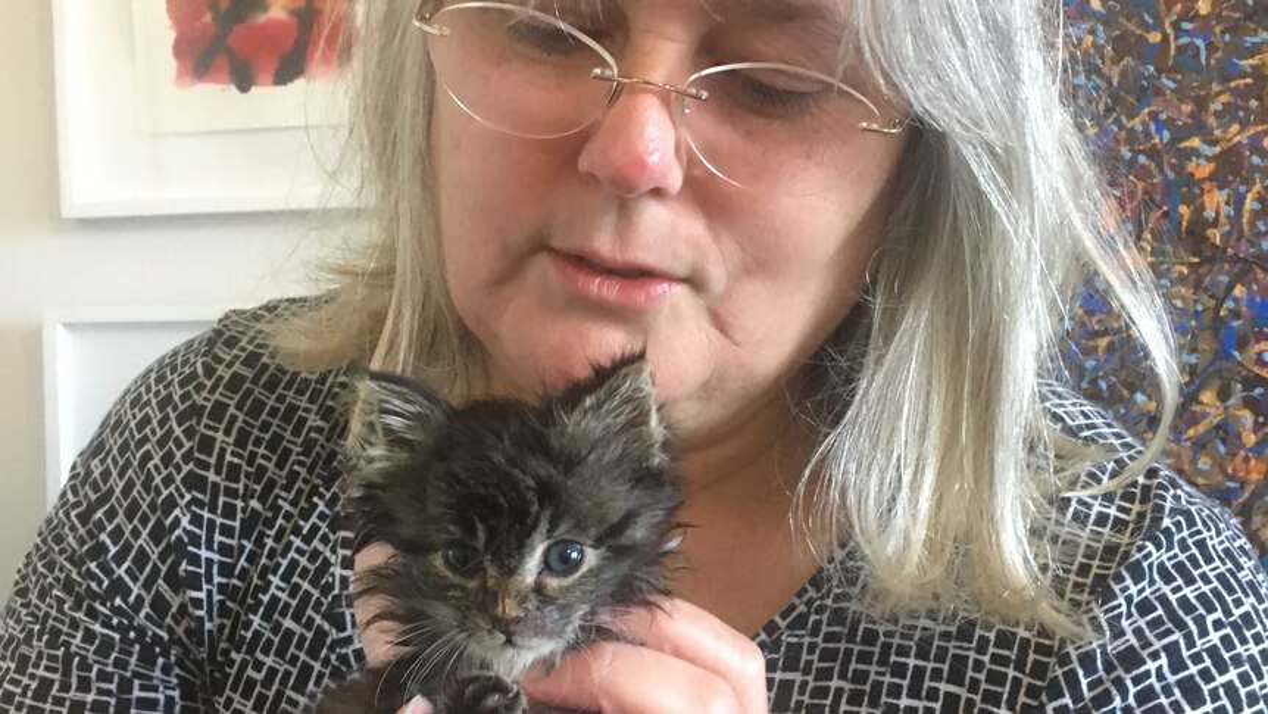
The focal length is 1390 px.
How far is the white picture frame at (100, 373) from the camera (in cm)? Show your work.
Endpoints: (221, 307), (46, 502)
Real size ≈ 16.3 cm
Size in the image = √((221 − 46)² + (502 − 307)²) = 262 px
Depth = focal length × real size / size in the image = 1390 × 16.3 / 262 = 86.5 cm
